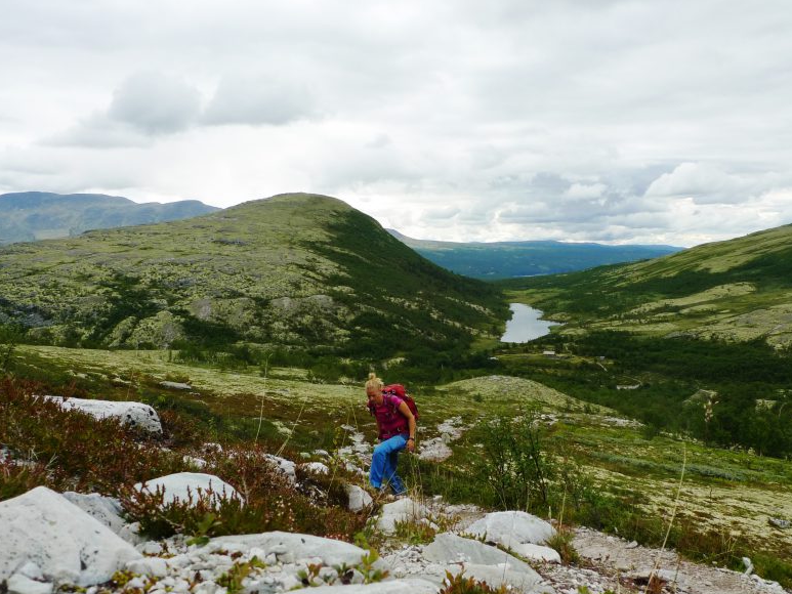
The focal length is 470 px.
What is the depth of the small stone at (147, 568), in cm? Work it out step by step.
Edge pixels: (125, 567), (168, 567)
Real span ≈ 38.4 cm
Apparent span = 168 - 125 = 43 px
Depth = focal length × real span / apparent span = 470 × 38.4 / 43 = 419.7 cm
